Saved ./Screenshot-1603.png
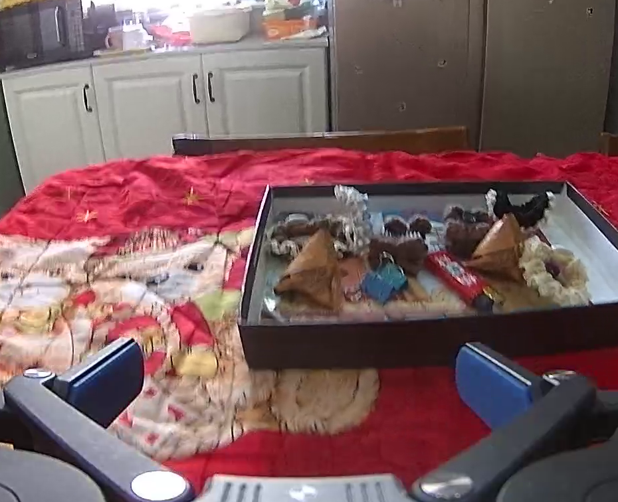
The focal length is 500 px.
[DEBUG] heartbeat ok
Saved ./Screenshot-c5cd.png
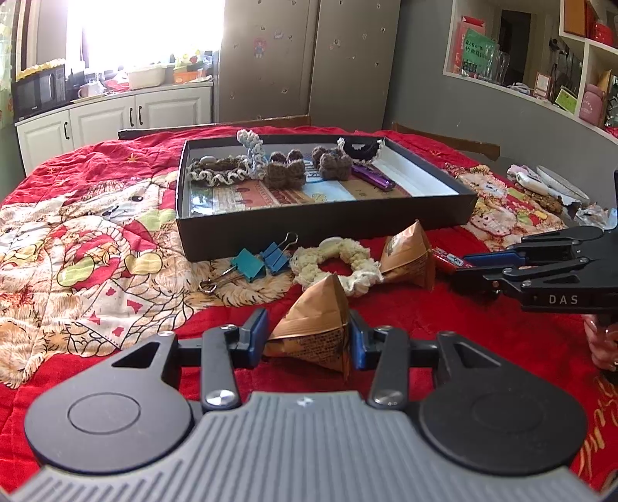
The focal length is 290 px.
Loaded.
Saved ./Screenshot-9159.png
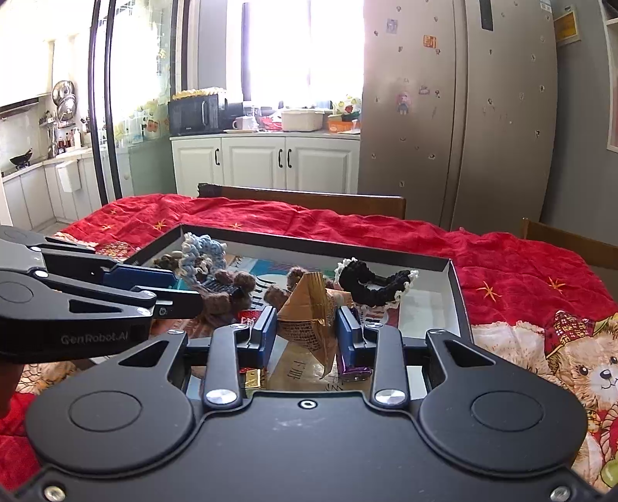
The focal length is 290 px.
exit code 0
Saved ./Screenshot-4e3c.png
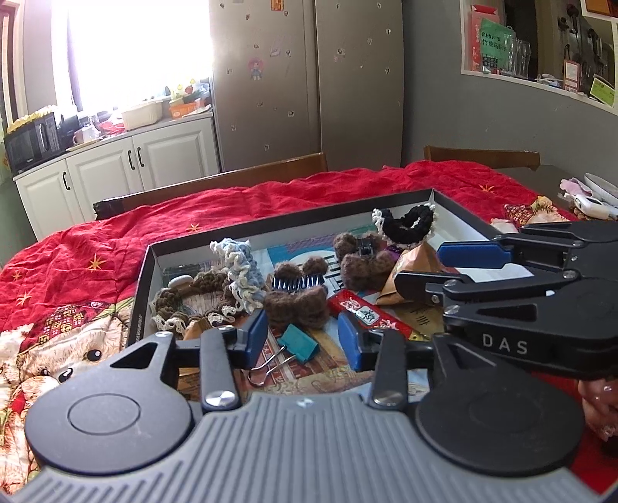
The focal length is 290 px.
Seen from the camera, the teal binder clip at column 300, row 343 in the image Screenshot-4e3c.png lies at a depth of 180 millimeters.
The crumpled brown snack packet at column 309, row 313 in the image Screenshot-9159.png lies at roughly 132 millimeters from the camera.
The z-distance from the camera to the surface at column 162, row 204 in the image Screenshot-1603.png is 531 millimeters.
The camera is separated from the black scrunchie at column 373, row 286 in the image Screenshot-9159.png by 247 millimeters.
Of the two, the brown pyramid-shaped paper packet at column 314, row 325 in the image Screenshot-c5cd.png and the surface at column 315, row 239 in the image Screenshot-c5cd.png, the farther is the surface at column 315, row 239 in the image Screenshot-c5cd.png.
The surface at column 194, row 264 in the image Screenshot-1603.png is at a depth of 429 millimeters.
